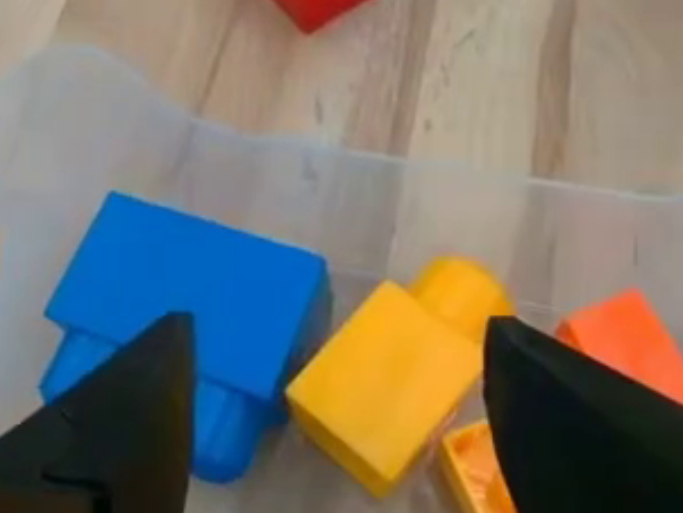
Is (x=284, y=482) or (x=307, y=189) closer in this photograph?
(x=284, y=482)

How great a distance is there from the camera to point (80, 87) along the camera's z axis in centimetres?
25.3

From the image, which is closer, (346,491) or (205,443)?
(205,443)

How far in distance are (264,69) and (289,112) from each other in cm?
2.1

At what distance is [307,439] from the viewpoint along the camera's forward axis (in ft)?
0.660

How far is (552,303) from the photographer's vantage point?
214 mm

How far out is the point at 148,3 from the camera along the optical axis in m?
0.268

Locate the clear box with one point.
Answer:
(230, 182)

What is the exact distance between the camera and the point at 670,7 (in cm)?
25.4

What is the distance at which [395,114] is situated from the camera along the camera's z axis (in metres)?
0.242

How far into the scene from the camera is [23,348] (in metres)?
0.215

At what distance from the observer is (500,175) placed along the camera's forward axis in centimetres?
23.1

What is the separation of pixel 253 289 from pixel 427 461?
0.216 feet

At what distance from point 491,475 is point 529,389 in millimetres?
84

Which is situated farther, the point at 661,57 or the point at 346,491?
the point at 661,57

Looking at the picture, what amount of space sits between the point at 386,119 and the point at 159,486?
18.0cm

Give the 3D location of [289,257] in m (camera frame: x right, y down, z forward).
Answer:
(-0.013, 0.000, 0.182)

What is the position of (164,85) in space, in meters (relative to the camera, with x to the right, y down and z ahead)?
(-0.063, -0.061, 0.252)
